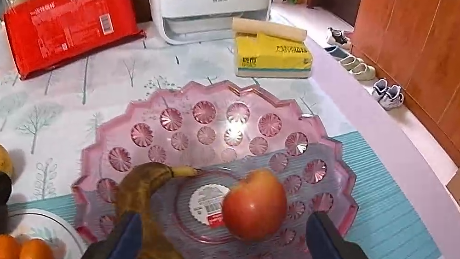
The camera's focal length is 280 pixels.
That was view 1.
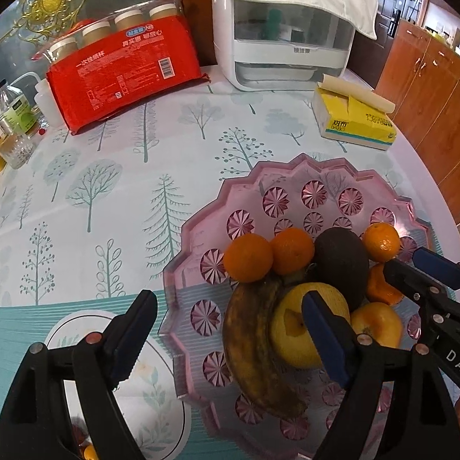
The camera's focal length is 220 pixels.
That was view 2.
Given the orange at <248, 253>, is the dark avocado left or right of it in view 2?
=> right
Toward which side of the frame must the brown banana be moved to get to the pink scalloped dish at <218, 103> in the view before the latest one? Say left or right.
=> right
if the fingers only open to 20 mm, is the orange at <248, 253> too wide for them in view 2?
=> Yes
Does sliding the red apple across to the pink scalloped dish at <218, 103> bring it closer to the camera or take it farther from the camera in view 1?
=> farther
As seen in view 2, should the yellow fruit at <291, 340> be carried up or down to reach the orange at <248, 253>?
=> up
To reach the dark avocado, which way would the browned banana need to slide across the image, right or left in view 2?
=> right
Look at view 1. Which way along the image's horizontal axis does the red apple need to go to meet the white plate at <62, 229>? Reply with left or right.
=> left
